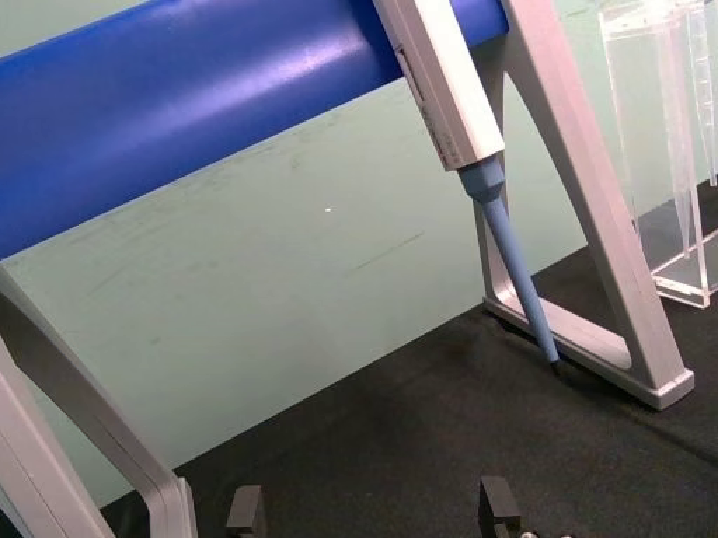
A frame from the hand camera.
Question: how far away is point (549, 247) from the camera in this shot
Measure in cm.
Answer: 85.1 cm.

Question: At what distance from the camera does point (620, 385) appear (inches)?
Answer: 12.5 in.

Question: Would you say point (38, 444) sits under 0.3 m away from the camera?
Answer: Yes.

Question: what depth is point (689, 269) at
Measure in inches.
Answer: 14.3 in.

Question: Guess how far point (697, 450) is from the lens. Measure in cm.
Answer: 26.5 cm.

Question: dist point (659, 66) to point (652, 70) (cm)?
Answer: 1.2 cm.

